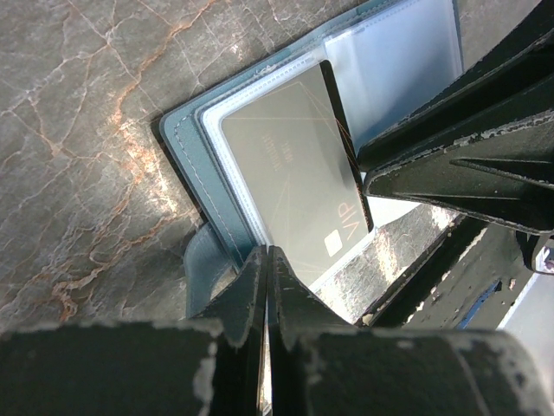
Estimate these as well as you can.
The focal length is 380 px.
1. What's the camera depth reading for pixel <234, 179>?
0.131 meters, roughly.
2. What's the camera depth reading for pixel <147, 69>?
0.116 meters, roughly.
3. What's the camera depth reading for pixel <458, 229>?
0.287 meters, roughly.
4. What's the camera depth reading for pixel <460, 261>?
0.276 meters, roughly.
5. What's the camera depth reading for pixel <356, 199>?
0.173 meters, roughly.
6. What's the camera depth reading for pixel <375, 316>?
0.246 meters, roughly.
